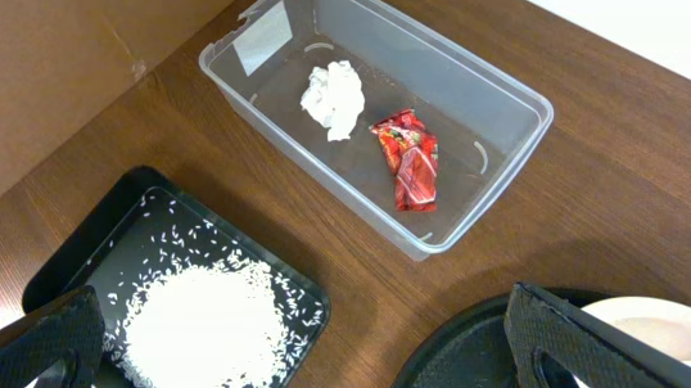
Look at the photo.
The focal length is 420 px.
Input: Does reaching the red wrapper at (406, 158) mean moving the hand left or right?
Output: For the red wrapper at (406, 158), it's right.
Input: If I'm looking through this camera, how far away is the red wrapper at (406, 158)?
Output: Maybe 436 millimetres.
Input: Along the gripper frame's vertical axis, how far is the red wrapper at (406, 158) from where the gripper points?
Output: The gripper should go 119 millimetres down.
